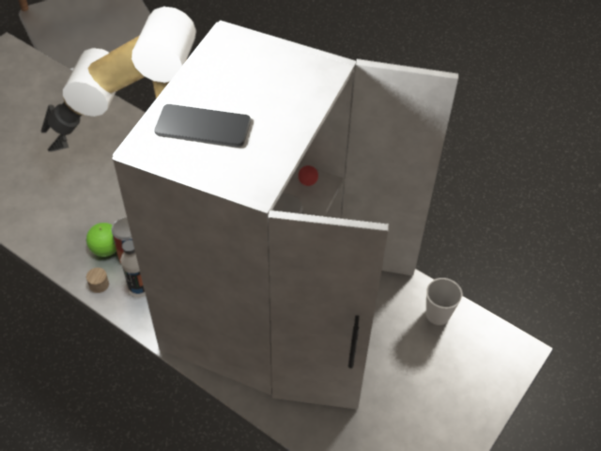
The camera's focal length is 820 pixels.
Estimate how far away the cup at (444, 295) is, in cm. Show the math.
True size ≈ 10.3 cm
Edge pixels: (444, 278), (444, 323)
Size in the image = 323 − 278 = 45 px
Depth = focal length × true size / size in the image = 820 × 10.3 / 45 = 187.7 cm
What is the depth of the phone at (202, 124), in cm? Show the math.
True size ≈ 15.4 cm
Edge pixels: (157, 118), (247, 131)
Size in the image = √((247 − 157)² + (131 − 118)²) = 91 px
Depth = focal length × true size / size in the image = 820 × 15.4 / 91 = 138.8 cm
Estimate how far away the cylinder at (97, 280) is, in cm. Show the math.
True size ≈ 5.7 cm
Edge pixels: (93, 268), (101, 291)
Size in the image = √((101 − 93)² + (291 − 268)²) = 24 px
Depth = focal length × true size / size in the image = 820 × 5.7 / 24 = 194.8 cm
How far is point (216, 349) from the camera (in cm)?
170.8
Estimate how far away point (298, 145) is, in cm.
136.1
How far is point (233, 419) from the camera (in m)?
2.549
